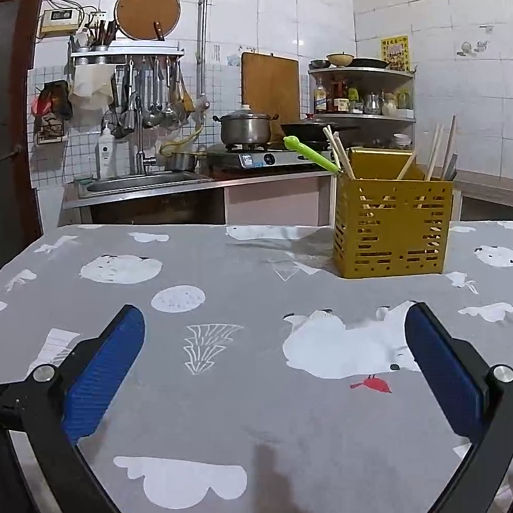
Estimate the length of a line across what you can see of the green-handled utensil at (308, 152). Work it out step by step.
Real size ≈ 8.5 cm
Edge pixels: (283, 138), (340, 170)
Apparent size = √((340 - 283)² + (170 - 138)²) = 65 px
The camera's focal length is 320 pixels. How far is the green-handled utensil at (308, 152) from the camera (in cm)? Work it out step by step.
Distance from the camera = focal length · real size / apparent size = 320 · 8.5 / 65 = 41.8 cm
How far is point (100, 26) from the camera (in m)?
1.16
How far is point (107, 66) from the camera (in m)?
1.22
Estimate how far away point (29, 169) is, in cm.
120.6
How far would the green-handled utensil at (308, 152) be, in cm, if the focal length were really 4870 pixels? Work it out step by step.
Distance from the camera = focal length · real size / apparent size = 4870 · 8.5 / 65 = 636.8 cm
